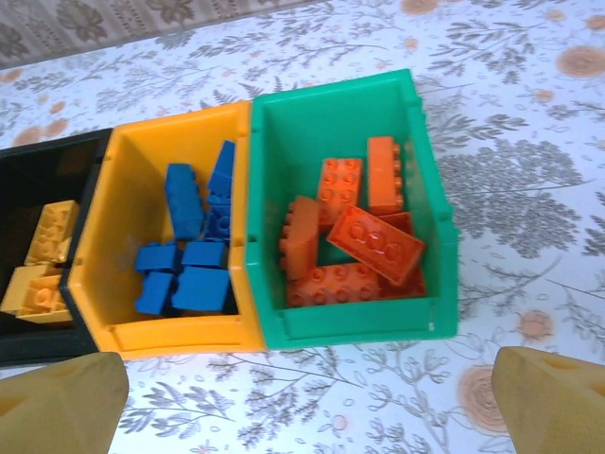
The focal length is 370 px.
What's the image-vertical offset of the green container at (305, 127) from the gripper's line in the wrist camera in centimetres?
1.9 centimetres up
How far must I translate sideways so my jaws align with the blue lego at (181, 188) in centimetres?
10.5 centimetres to the left
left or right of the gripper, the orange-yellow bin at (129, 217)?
left
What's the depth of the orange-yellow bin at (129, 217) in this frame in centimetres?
29.2 centimetres
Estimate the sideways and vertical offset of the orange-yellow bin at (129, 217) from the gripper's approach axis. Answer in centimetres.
14.0 centimetres to the left, 4.5 centimetres down
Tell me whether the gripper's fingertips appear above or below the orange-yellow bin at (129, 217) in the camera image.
below
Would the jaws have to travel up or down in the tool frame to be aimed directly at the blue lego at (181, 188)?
down
